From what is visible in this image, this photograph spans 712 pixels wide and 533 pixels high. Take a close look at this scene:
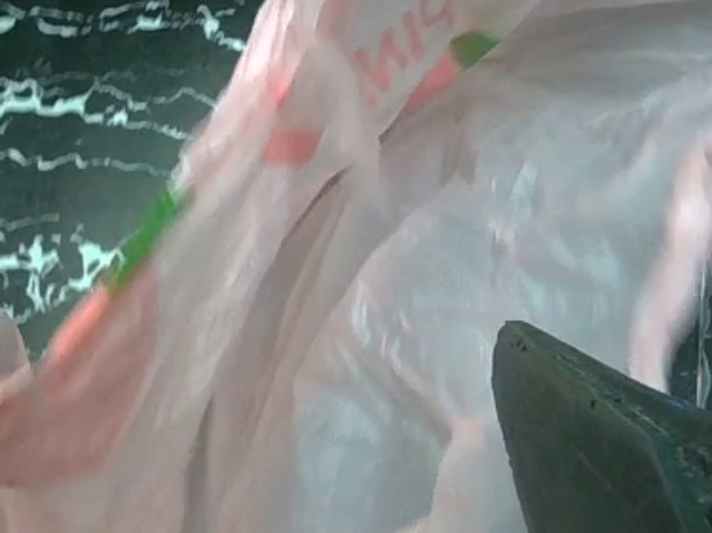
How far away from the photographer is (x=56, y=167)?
478mm

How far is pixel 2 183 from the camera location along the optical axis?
1.559 feet

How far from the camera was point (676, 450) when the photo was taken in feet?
0.304

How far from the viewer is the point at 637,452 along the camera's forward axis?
0.325 ft

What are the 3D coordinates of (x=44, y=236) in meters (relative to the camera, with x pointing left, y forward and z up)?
(0.184, 0.468, 0.018)

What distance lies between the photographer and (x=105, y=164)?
47.8cm

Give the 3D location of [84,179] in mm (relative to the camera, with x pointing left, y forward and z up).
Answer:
(163, 476, 52)

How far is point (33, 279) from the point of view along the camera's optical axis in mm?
462

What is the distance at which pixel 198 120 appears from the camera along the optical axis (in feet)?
1.593

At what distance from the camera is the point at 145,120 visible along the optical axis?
1.592 ft

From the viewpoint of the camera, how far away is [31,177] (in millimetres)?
476

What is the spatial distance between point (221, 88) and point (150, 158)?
0.061m

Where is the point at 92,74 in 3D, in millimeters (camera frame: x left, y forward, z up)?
(164, 492, 119)
